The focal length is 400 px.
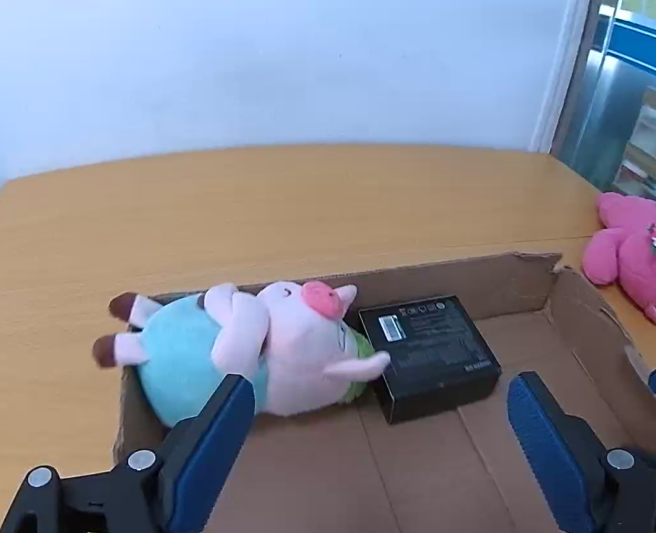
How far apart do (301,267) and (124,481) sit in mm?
416

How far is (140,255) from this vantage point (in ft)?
1.571

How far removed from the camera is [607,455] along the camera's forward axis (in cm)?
6.6

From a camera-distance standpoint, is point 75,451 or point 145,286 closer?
point 75,451

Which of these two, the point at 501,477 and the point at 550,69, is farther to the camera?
the point at 550,69

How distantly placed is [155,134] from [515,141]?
87.7 centimetres

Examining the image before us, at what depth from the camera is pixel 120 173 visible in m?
0.673

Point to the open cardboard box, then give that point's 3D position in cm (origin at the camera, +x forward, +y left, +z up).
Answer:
(585, 313), at (36.5, -27.8, -5.2)

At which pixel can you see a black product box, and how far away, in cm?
(430,355), 32.0 cm

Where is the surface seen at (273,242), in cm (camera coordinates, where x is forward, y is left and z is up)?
(52.1, 7.2, 3.2)

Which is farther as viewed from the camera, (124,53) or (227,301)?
(124,53)

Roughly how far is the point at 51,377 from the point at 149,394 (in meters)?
0.169

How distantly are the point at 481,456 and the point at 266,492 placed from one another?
178mm

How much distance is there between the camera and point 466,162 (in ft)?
2.686

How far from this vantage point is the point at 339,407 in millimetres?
325

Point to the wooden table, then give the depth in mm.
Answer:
(250, 203), 596 mm

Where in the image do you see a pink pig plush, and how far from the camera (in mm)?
(276, 345), 263 mm

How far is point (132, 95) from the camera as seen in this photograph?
0.659 meters

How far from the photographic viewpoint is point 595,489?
0.059 m

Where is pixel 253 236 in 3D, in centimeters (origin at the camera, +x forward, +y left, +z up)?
(53.0, 10.1, 4.0)

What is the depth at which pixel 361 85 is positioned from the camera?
0.766m
